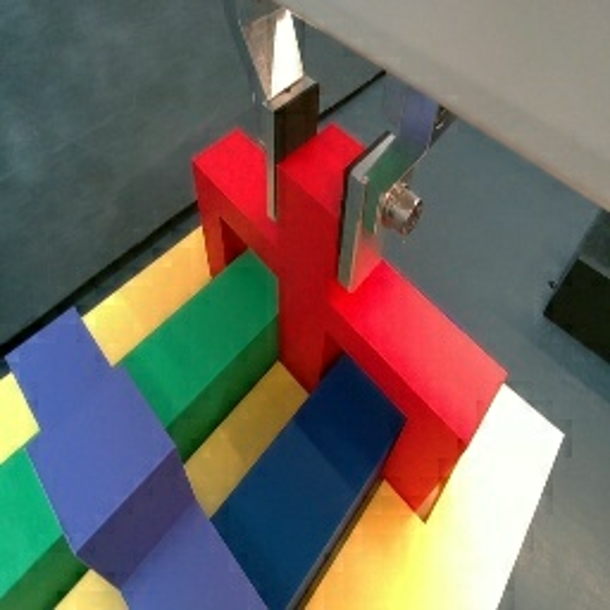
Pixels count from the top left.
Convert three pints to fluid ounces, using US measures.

Three US pints is 48 US fluid ounces.

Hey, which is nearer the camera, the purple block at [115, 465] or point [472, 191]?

the purple block at [115, 465]

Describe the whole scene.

A metal gripper is positioned around the upright part of a red, angular block. Around it are chunky interlocking pieces in green, yellow, dark blue and purple-blue, with a pale piece to the right. The surroundings are a dull grey-blue, with a dark object at the right edge.

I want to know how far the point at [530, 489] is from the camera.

177 mm

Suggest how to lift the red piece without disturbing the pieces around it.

Grip it firmly and lift straight up slowly.

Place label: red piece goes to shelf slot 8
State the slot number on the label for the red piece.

The red piece goes to slot 8.

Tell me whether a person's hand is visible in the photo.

No, there isn't one.

